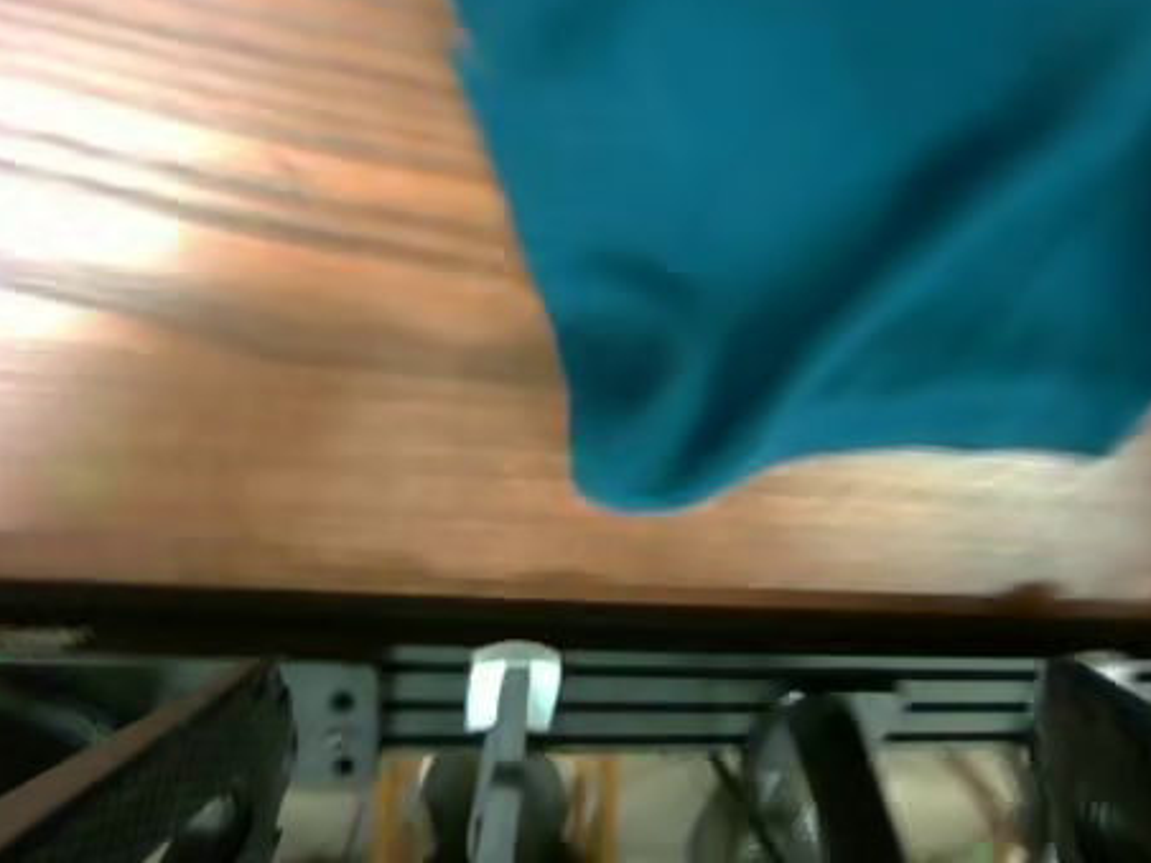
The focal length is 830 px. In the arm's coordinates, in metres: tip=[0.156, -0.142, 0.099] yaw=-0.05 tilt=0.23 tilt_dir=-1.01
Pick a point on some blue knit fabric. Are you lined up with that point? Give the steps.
Blue knit fabric: pixel (912, 176)
Where the gripper would land: (597, 250)
Gap right in the picture ≈ 0.070 m
Gap up in the picture ≈ 0.015 m
Picture right, in the arm's axes = (cos(yaw), sin(yaw)) = (cos(-0.05), sin(-0.05)) = (0.999, -0.050)
Picture up, in the arm's axes = (-sin(yaw), cos(yaw)) = (0.050, 0.999)
Move = gap right * picture right + gap up * picture up = 0.070 * (0.999, -0.050) + 0.015 * (0.050, 0.999) = (0.071, 0.011) m
Goal = tip + move = (0.156, -0.142) + (0.071, 0.011) = (0.227, -0.131) m
Distance to move = sqrt(0.071^2 + 0.011^2) = 0.072 m
Lined up (within 0.02 m)? 0.072 >= 0.02, so no
